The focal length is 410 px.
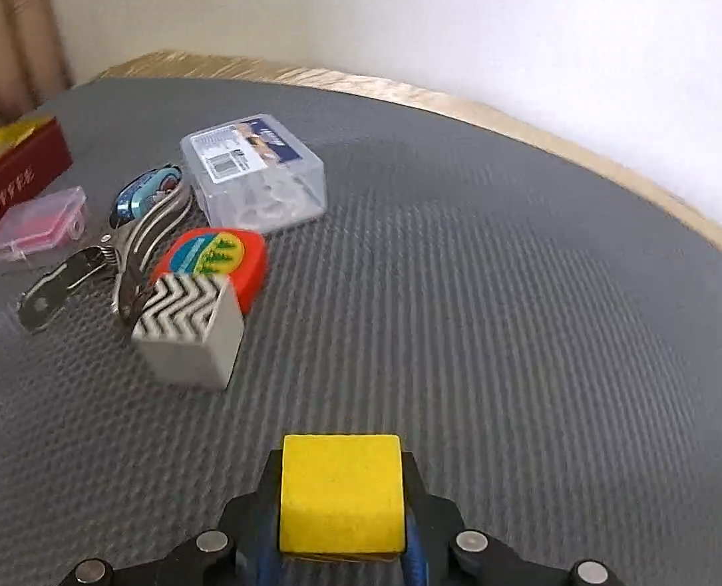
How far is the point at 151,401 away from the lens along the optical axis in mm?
144

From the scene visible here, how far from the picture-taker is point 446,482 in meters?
0.128

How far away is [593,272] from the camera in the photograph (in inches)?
8.08

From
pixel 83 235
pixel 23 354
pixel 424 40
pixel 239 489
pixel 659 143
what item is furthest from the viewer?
pixel 424 40

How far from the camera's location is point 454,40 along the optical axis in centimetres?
34.2

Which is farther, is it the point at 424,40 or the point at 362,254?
the point at 424,40

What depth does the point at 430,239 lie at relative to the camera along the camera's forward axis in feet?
0.701

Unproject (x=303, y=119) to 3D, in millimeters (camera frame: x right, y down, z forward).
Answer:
(-46, -148, 321)

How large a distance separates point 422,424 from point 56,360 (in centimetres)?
17.1

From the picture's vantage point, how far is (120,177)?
10.53 inches

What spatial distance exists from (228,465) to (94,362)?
3.34 inches

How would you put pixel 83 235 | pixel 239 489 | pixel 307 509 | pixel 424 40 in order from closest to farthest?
pixel 307 509 → pixel 239 489 → pixel 83 235 → pixel 424 40

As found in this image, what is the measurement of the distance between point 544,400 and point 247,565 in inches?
5.12

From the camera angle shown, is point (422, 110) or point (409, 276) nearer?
point (409, 276)

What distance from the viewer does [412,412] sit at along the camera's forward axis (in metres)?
0.146

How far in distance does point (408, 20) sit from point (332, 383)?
37.8 cm

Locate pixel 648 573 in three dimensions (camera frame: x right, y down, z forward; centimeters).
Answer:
(11.2, 9.8, 9.8)

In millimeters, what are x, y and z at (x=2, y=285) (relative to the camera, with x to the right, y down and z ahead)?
(-231, -17, 191)

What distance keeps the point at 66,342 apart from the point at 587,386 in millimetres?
244

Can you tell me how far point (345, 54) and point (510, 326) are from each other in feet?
1.251

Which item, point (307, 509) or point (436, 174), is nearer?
point (307, 509)

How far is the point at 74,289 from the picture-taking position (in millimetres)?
183

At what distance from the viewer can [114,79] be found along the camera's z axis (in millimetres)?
507
